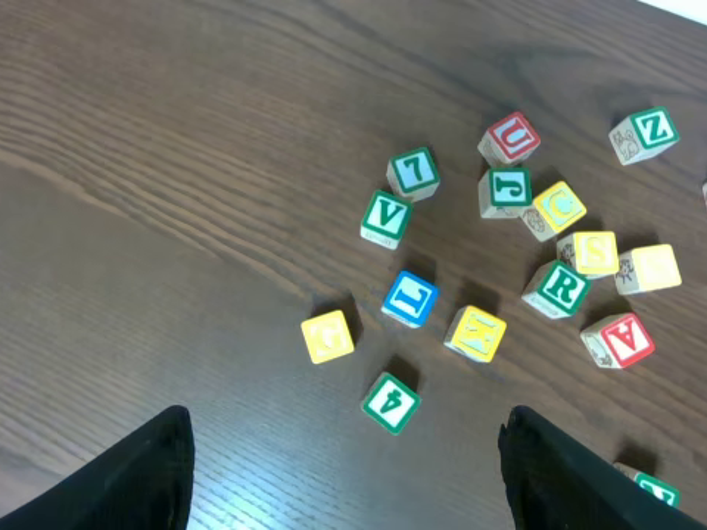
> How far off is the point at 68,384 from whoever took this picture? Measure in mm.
Depth: 350 millimetres.
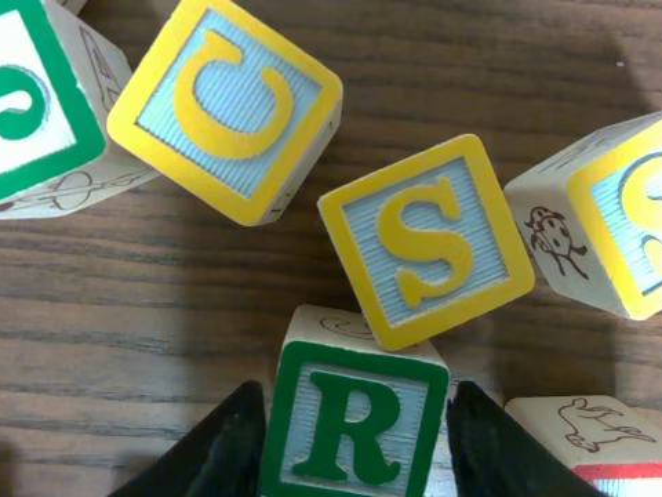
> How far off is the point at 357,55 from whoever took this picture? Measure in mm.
Depth: 103 millimetres.
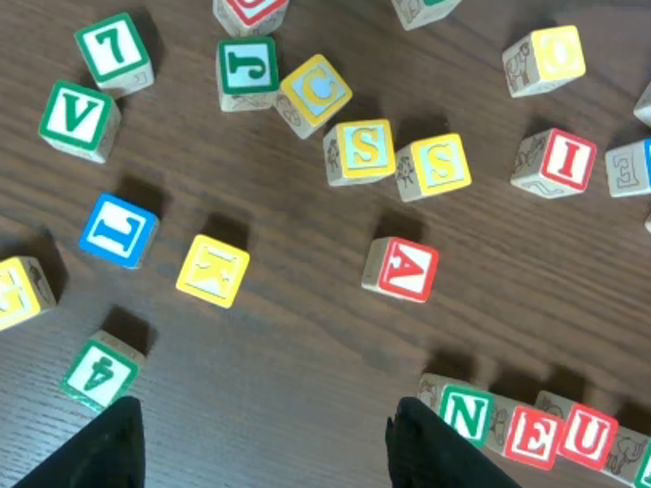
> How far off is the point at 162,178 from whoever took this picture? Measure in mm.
Depth: 285 millimetres.
